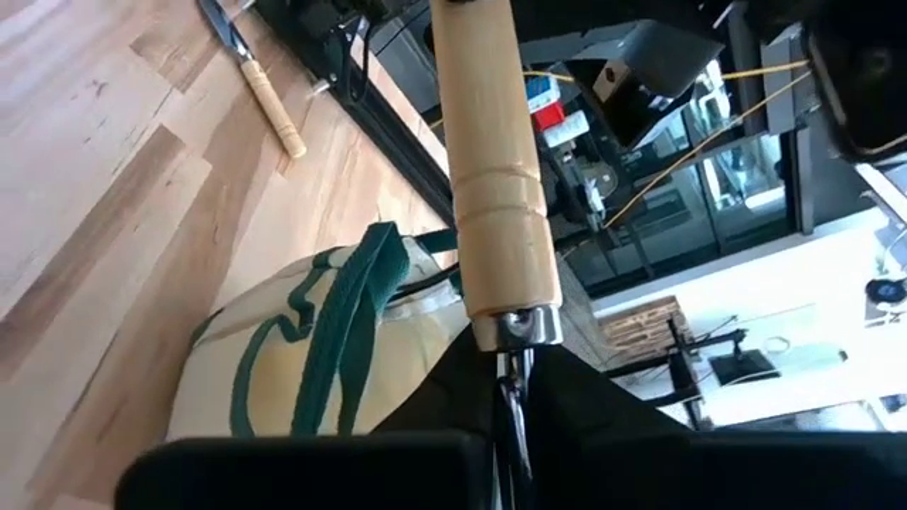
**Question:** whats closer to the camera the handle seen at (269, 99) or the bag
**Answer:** The bag.

